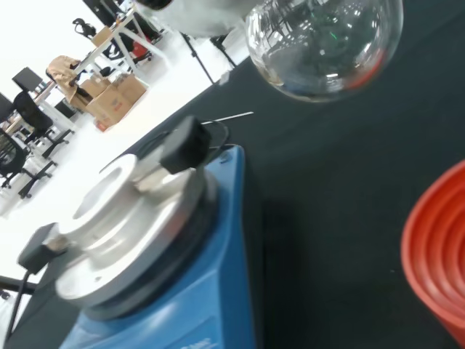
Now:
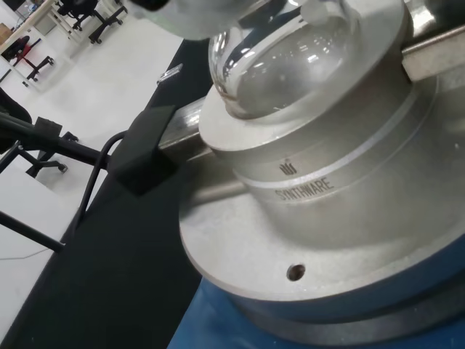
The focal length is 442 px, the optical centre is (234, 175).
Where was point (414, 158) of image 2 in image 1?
[144, 222]
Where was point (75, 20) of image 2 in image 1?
[4, 179]
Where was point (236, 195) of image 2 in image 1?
[83, 259]
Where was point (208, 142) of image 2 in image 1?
[62, 232]
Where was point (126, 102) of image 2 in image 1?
hidden
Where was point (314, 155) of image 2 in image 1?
[103, 228]
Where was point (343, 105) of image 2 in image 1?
[109, 205]
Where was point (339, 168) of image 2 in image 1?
[116, 232]
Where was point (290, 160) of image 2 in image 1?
[94, 232]
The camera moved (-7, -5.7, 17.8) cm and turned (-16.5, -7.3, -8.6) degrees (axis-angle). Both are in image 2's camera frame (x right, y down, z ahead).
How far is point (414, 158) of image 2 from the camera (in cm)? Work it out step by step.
In image 1: (144, 222)
Lens distortion: small
With the camera's turn undone = (144, 222) rotated by (16.5, 7.3, 8.6) degrees = (204, 84)
Parallax in x = 204 − 414 = -210 px
Pixels from centre = 204 − 234 = -30 px
Depth = (focal length × move right − pixels from centre × move ahead) / parallax = (442 × (-7) − (-30) × 17.8) / (-210) = (-3094 − (-534)) / (-210) = -2560 / (-210) = 12.2 cm
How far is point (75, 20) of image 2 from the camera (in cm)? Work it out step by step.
In image 1: (4, 179)
Lens distortion: small
With the camera's turn undone = (4, 179) rotated by (16.5, 7.3, 8.6) degrees = (74, 21)
Parallax in x = 74 − 75 = -1 px, too small to triangulate
Estimated depth ≈ 561.6 cm
